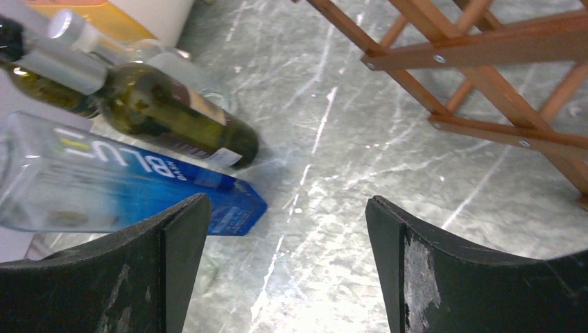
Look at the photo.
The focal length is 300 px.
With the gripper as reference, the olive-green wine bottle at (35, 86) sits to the left.
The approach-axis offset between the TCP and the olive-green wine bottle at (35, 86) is 0.227 m.
